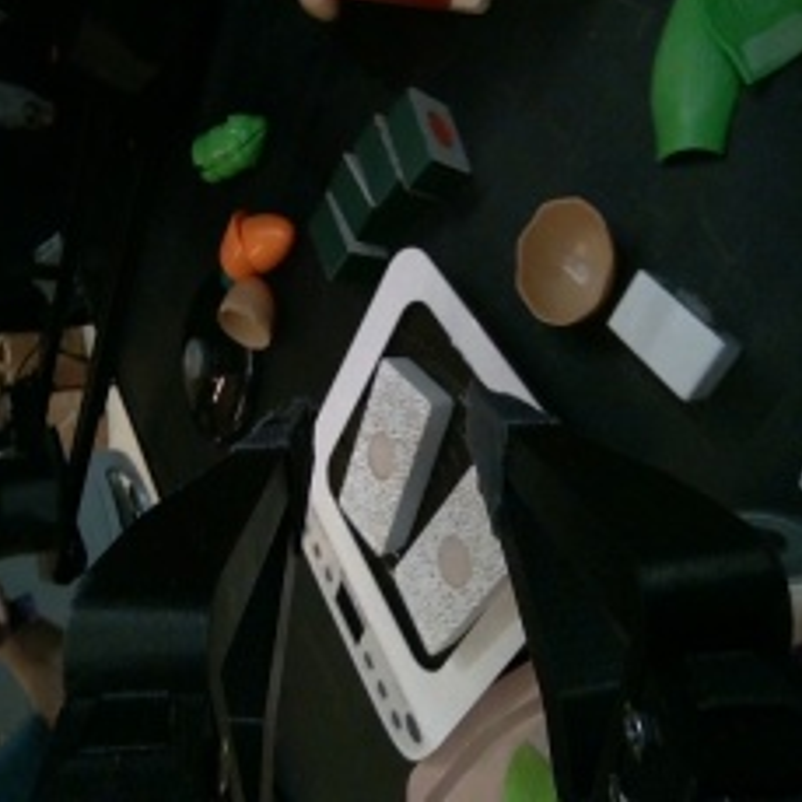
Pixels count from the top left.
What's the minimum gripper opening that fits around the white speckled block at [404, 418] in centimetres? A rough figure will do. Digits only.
4

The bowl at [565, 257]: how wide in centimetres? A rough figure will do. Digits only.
4

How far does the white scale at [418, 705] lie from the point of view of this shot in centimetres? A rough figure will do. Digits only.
30

